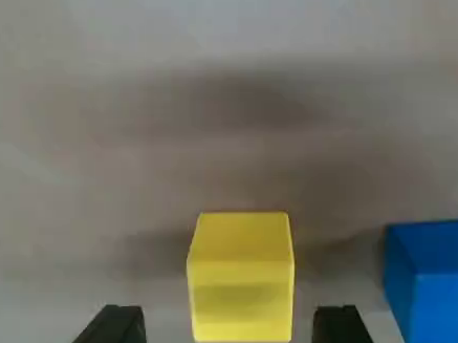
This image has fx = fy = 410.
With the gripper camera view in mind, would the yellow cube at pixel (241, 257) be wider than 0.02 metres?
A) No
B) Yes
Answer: B
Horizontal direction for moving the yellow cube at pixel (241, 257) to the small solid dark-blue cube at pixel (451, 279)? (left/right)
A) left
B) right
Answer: B
